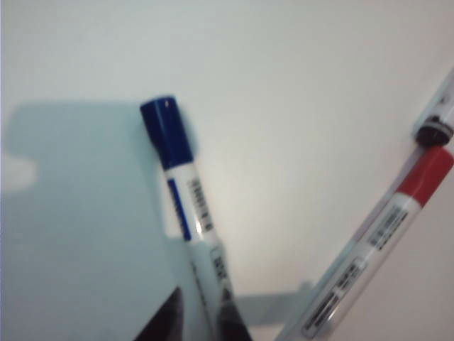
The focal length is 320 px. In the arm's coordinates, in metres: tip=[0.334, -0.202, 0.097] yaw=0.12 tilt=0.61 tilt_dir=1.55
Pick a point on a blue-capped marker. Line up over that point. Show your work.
Blue-capped marker: at (161, 116)
Where the gripper would land: (200, 265)
Error right in the image: about -0.020 m
Error up in the image: about 0.066 m
Image right, in the arm's axes = (cos(yaw), sin(yaw)) = (cos(0.12), sin(0.12)) = (0.993, 0.120)
Image up, in the arm's axes = (-sin(yaw), cos(yaw)) = (-0.120, 0.993)
Move = error right * image right + error up * image up = -0.020 * (0.993, 0.120) + 0.066 * (-0.120, 0.993) = (-0.028, 0.063) m
Target = tip + move = (0.334, -0.202) + (-0.028, 0.063) = (0.306, -0.139) m
Length of the move = sqrt((-0.028)^2 + 0.063^2) = 0.069 m
Lined up to begin with (within 0.02 m)? 0.069 >= 0.02, so no
